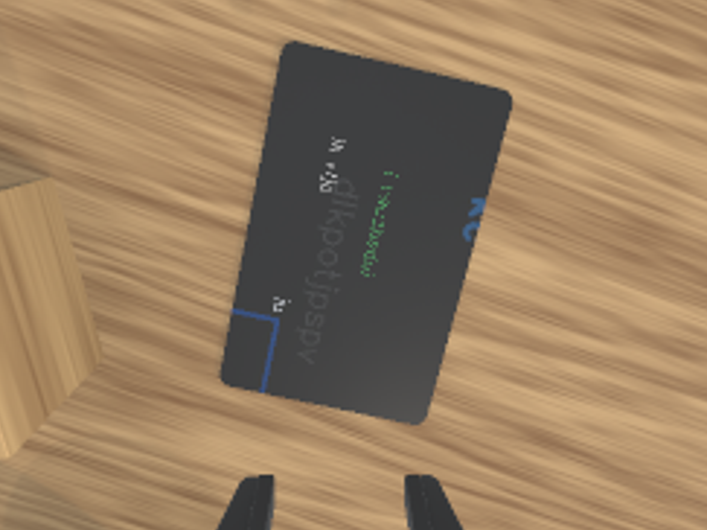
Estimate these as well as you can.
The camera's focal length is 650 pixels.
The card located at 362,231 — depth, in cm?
15.6 cm
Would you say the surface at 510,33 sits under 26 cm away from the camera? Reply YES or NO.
YES
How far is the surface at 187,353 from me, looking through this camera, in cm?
16.6 cm
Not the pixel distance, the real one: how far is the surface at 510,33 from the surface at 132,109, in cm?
8.8 cm
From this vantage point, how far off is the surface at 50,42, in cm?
14.6 cm
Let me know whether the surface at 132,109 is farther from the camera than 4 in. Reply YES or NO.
YES
